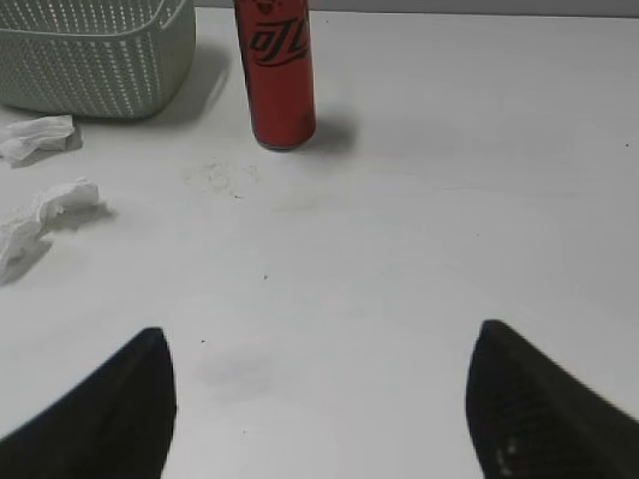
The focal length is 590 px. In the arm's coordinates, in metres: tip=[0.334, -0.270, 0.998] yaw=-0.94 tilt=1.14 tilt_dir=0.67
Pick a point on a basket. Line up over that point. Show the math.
Basket: at (76, 45)
Spot straight below the gripper: below the image
Gap right in the image ≈ -0.201 m
Gap up in the image ≈ 0.379 m
Image right, in the arm's axes = (cos(yaw), sin(yaw)) = (cos(-0.94), sin(-0.94)) = (0.590, -0.808)
Image up, in the arm's axes = (-sin(yaw), cos(yaw)) = (0.808, 0.590)
Move = gap right · image right + gap up · image up = -0.201 · (0.590, -0.808) + 0.379 · (0.808, 0.590) = (0.188, 0.386) m
New position = tip + move = (0.334, -0.270) + (0.188, 0.386) = (0.522, 0.116) m
Length of the move = √(0.188² + 0.386²) = 0.429 m
Lined up before the move (within 0.02 m)? 0.429 ≥ 0.02, so no
